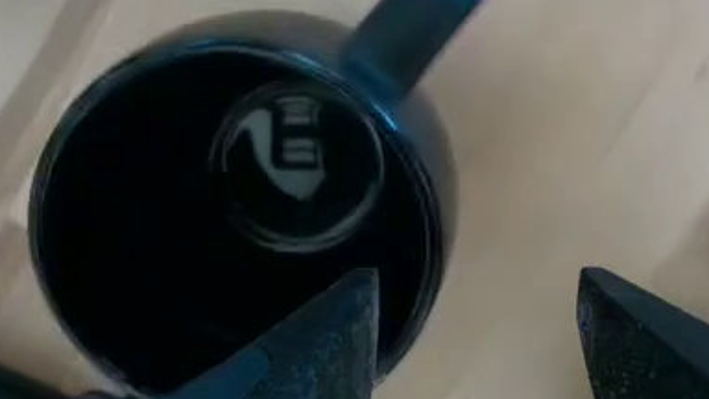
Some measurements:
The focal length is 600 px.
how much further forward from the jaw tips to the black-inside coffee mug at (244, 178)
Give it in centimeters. 10.9cm forward.
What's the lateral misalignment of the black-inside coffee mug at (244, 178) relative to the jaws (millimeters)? Probably 75mm left.
